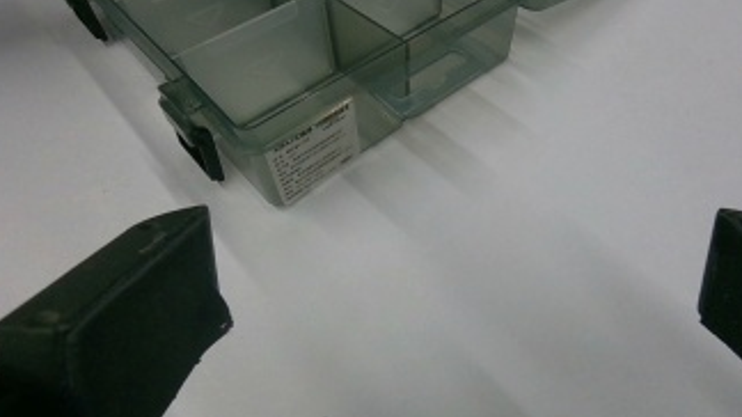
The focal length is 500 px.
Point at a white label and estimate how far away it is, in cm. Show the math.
Pixel: (314, 154)
Edges: (275, 180), (356, 125)
Size in pixels = √((356 - 275)² + (180 - 125)²) = 98 px
Actual size ≈ 3.4 cm
Depth = focal length × actual size / size in pixels = 500 × 3.4 / 98 = 17.3 cm
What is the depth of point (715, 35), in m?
0.24
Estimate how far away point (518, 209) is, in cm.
17.8
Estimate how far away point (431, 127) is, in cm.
20.3
